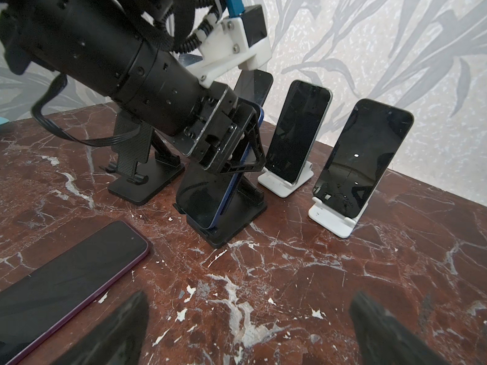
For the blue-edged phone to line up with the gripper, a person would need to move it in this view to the right.
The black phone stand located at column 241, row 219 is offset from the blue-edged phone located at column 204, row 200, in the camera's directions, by 4.2 centimetres to the right, 3.1 centimetres down and 6.0 centimetres forward.
